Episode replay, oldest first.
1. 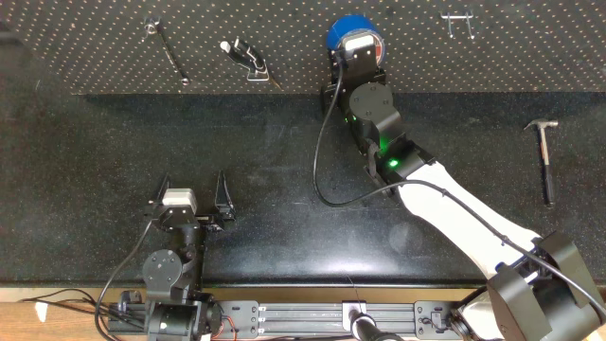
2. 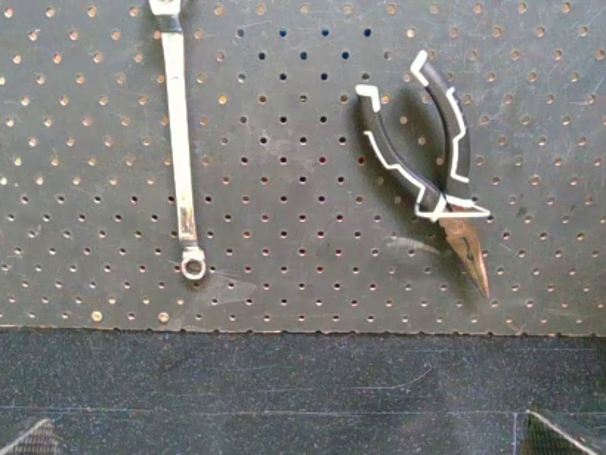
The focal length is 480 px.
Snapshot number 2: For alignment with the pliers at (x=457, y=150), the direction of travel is right.
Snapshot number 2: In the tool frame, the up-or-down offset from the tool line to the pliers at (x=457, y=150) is 0.009 meters up.
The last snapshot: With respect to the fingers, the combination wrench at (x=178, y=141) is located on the left.
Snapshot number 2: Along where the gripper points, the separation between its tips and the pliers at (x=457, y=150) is 0.225 meters.
